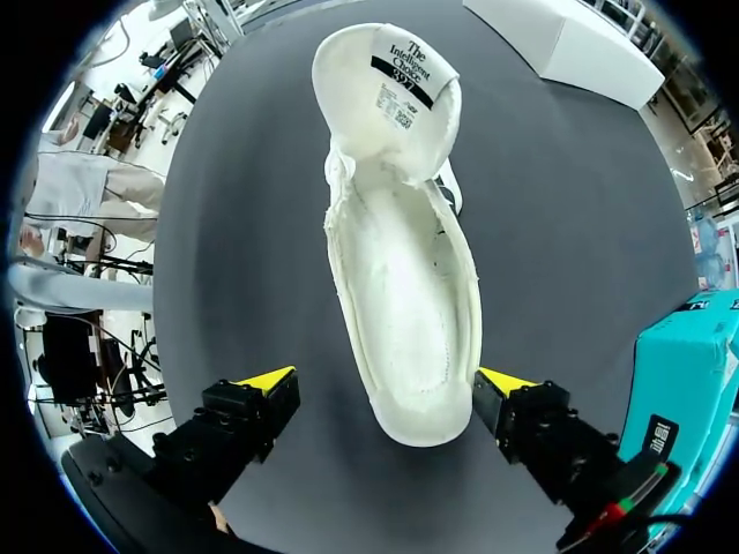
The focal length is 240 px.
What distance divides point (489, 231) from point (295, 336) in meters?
0.21

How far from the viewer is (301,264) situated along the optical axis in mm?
226

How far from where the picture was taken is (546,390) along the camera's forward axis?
7.1 centimetres

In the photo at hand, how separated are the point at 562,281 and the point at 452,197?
0.14m

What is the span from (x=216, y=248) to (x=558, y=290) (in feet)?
1.26

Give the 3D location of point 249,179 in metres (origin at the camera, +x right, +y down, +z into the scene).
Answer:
(-0.170, -0.130, 0.246)

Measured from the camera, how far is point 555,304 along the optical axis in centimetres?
19.3

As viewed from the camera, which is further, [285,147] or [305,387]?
[285,147]

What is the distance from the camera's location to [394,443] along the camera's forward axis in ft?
0.66

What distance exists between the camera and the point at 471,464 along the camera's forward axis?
18.8 cm

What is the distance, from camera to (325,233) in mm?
226

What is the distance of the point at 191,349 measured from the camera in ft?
0.78

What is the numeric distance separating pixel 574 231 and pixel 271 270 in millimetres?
320

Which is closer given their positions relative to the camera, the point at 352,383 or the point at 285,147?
the point at 352,383

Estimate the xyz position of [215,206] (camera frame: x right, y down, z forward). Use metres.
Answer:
(-0.227, -0.103, 0.251)

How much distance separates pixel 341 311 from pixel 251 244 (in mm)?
130

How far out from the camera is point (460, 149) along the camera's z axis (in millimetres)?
218

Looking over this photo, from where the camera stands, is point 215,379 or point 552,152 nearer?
point 552,152

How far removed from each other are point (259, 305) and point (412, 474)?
0.24 metres

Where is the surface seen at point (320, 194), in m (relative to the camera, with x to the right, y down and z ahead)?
(-0.068, -0.092, 0.230)

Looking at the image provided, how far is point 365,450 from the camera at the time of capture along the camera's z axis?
0.20 m
